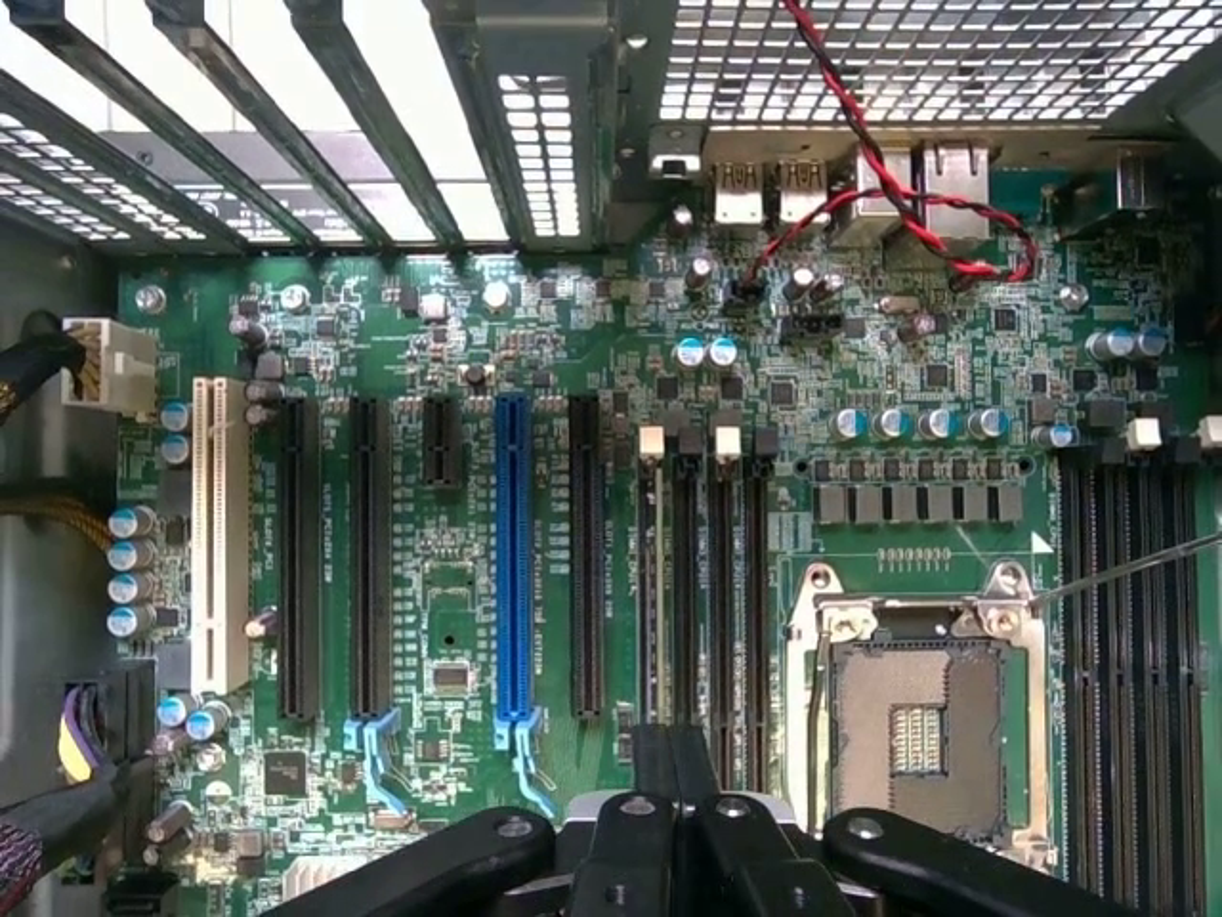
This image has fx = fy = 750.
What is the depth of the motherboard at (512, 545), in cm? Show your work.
True size: about 30.7 cm
Edge pixels: (116, 551), (1194, 535)
Size in pixels = sqrt((1194 - 116)^2 + (551 - 535)^2) = 1078 px
Distance from the camera = focal length * true size / size in pixels = 750 * 30.7 / 1078 = 21.4 cm
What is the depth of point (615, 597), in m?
0.22
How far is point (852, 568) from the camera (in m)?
0.22
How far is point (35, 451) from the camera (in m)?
0.19
